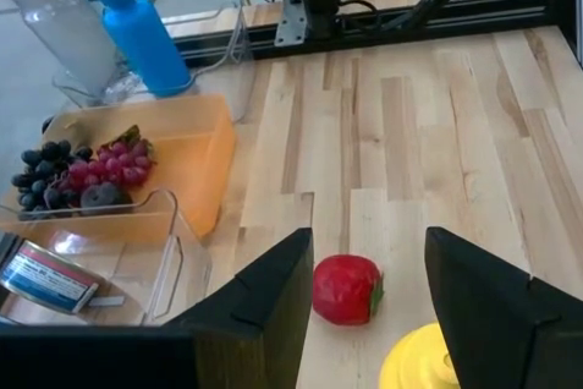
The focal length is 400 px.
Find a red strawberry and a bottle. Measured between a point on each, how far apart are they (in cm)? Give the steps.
Red strawberry: pixel (347, 277), depth ≈ 34.8 cm
Bottle: pixel (135, 28), depth ≈ 54.9 cm
Offset across the image ≈ 41.3 cm
Depth offset = 54.9 − 34.8 = 20.1 cm
Total distance = √(offset across the image² + depth offset²) = √(41.3² + 20.1²) = 45.9 cm
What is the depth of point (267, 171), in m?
0.52
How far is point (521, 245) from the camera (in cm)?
39.9
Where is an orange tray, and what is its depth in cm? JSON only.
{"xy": [183, 124], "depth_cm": 56.4}
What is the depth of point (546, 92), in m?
0.52
